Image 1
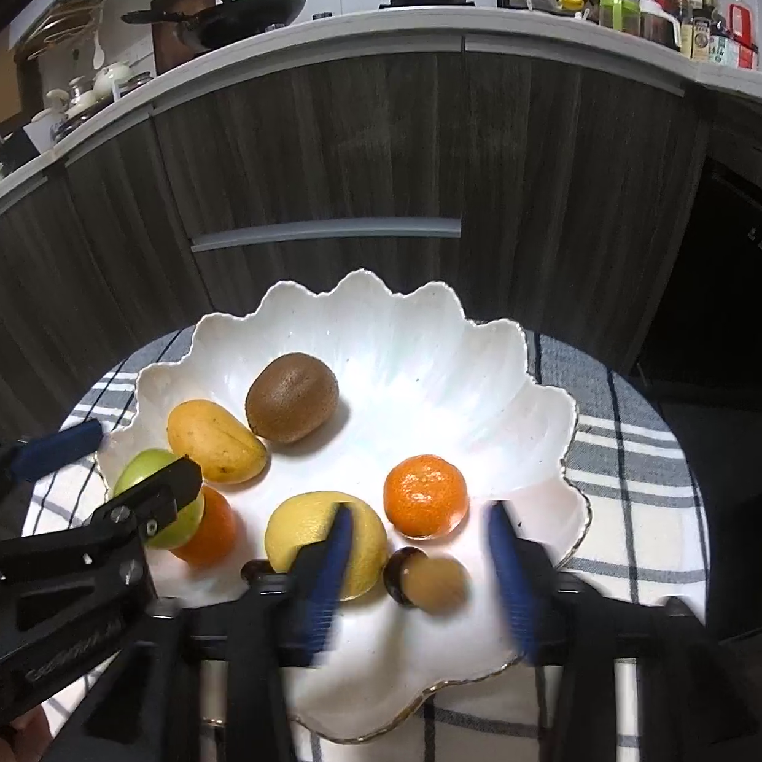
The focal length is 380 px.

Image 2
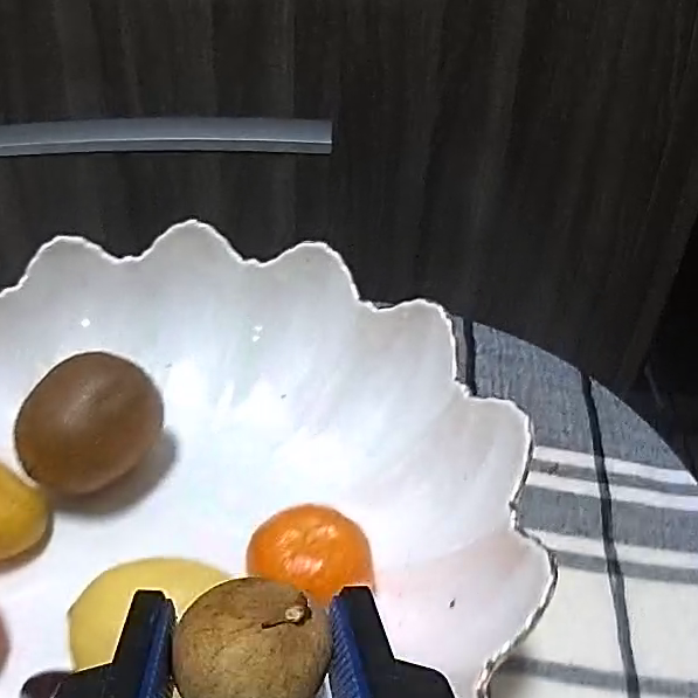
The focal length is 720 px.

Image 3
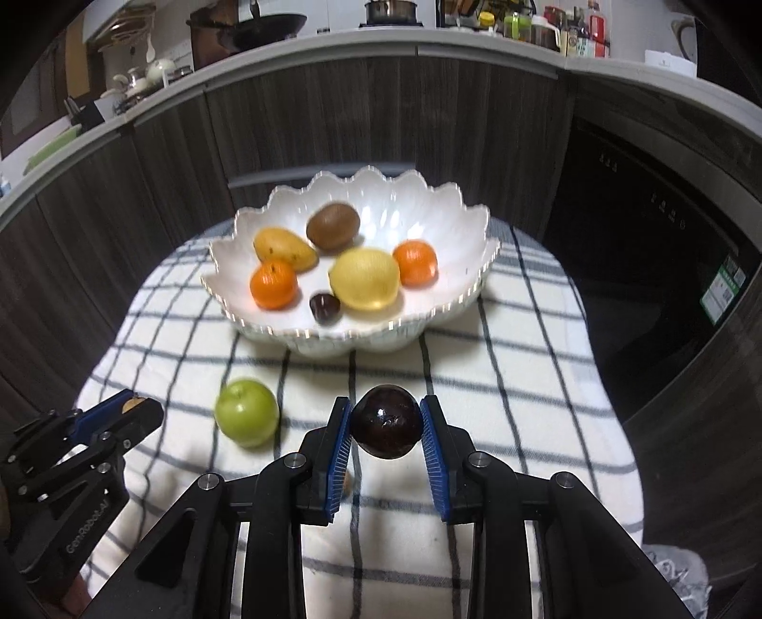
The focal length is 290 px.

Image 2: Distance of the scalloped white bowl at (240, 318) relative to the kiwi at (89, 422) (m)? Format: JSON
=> {"value_m": 0.091}
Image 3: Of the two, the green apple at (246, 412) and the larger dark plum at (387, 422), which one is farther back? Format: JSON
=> {"value": "green apple"}
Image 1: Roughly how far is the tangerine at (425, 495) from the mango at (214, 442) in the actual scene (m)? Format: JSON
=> {"value_m": 0.135}
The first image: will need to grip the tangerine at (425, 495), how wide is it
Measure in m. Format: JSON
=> {"value_m": 0.045}
